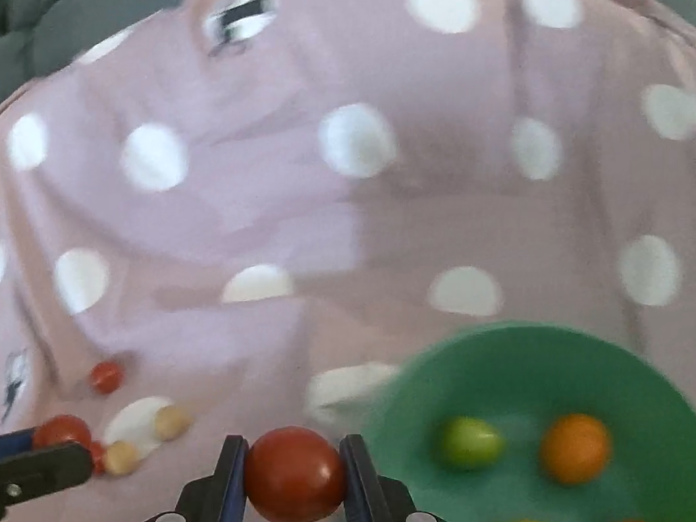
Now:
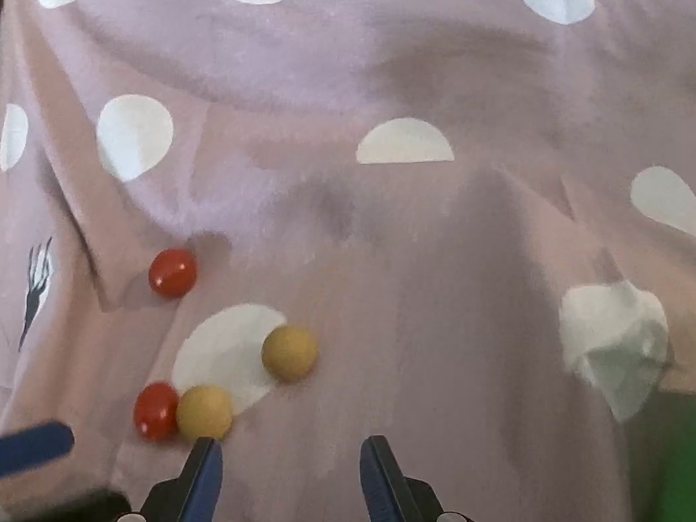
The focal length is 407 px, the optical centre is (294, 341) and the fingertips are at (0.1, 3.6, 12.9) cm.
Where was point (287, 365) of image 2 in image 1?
[170, 430]
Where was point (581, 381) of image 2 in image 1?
[317, 423]
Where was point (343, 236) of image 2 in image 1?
[210, 352]
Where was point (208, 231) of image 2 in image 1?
[127, 350]
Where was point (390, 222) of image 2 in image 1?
[239, 341]
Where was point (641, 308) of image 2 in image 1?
[371, 377]
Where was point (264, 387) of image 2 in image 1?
[156, 443]
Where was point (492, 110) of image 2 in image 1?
[318, 253]
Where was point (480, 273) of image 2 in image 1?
[285, 369]
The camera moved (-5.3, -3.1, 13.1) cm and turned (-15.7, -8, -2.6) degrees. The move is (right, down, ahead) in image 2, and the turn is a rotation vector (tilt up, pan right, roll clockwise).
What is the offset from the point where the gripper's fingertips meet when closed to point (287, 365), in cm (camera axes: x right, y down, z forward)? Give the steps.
In image 1: (170, 430)
Lens distortion: too large to triangulate
Depth ≈ 18.2 cm
Right of the camera = (x − centre x) × depth / focal length = (287 − 294) × 18.2 / 407 = -0.3 cm
Down from the camera = (y − centre y) × depth / focal length = (365 − 341) × 18.2 / 407 = 1.1 cm
Offset = (right, down, depth) − fingertips = (-0.3, 1.1, 18.2) − (0.1, 3.6, 12.9) = (-0.4, -2.5, 5.3) cm
Between the fingers? no
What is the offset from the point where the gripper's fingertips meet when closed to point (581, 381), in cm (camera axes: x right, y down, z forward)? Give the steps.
In image 1: (317, 423)
Lens distortion: too large to triangulate
Depth ≈ 11.8 cm
Right of the camera ≈ 10.2 cm
Down from the camera ≈ 1.4 cm
Offset = (right, down, depth) − fingertips = (10.2, 1.4, 11.8) − (0.1, 3.6, 12.9) = (10.1, -2.2, -1.1) cm
Between the fingers? no
